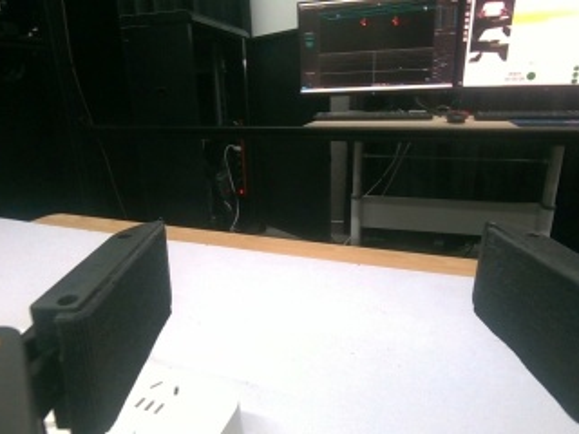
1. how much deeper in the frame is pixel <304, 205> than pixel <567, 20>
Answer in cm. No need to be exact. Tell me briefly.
My estimate is 84 cm.
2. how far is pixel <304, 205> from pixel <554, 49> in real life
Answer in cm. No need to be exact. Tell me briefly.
~130 cm
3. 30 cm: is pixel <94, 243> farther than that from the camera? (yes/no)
Yes
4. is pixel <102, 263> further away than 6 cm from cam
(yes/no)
Yes
